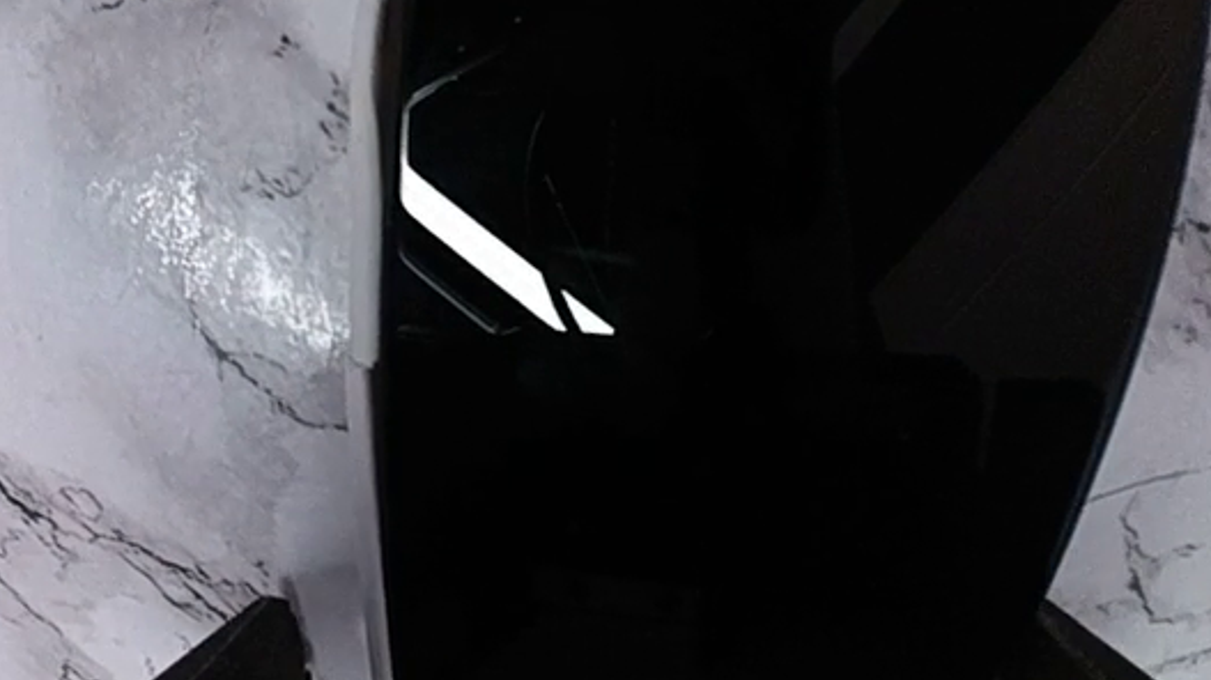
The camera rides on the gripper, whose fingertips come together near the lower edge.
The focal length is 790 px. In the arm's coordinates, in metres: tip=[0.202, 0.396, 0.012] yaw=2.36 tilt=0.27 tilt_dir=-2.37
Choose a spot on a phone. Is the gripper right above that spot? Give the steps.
Phone: pixel (780, 72)
Spot straight below the gripper: (645, 651)
Gap right in the picture ≈ 0.014 m
Gap up in the picture ≈ 0.071 m
Picture right, in the arm's axes = (cos(yaw), sin(yaw)) = (cos(2.36), sin(2.36)) = (-0.710, 0.704)
Picture up, in the arm's axes = (-sin(yaw), cos(yaw)) = (-0.704, -0.710)
Move = gap right × picture right + gap up × picture up = 0.014 × (-0.710, 0.704) + 0.071 × (-0.704, -0.710) = (-0.060, -0.041) m
New position = tip + move = (0.202, 0.396) + (-0.060, -0.041) = (0.142, 0.355) m
Length of the move = √((-0.060)² + (-0.041)²) = 0.073 m
Lined up (within 0.02 m)? 0.073 ≥ 0.02, so no
